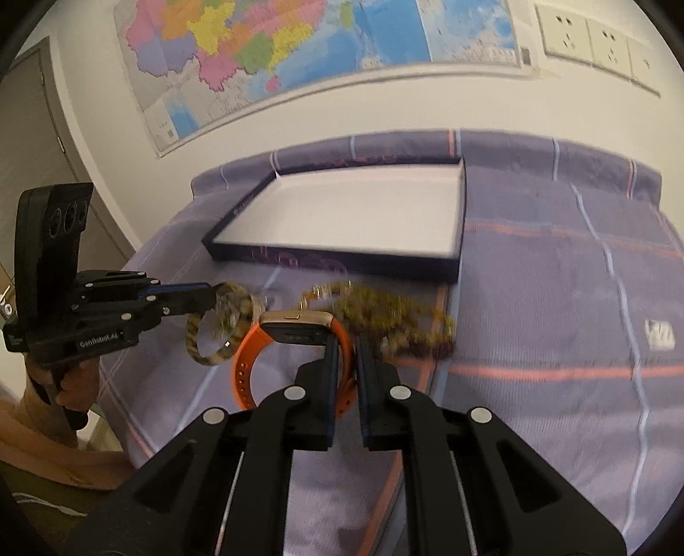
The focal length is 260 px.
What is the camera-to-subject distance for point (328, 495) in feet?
0.370

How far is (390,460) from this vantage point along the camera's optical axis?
12.3 cm

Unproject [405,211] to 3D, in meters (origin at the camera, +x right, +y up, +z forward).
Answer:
(0.067, 0.071, 0.281)

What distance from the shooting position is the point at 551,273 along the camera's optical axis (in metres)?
0.173

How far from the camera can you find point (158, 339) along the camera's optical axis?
24.4 centimetres

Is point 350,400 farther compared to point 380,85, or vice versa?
point 380,85

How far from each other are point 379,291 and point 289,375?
0.322 feet

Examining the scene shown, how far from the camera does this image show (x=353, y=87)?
347 millimetres

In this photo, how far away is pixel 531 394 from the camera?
120mm

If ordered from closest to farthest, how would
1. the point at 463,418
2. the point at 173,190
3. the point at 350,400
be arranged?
1. the point at 463,418
2. the point at 350,400
3. the point at 173,190

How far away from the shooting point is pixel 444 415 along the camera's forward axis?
2.79 inches

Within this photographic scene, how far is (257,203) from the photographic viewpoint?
15.12 inches

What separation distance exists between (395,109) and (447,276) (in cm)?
31.0

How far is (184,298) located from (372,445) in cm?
15.9

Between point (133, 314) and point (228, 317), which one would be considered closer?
point (133, 314)

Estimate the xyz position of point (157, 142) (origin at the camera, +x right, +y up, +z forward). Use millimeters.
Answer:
(-575, 408, 577)

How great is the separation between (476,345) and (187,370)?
9.71 inches
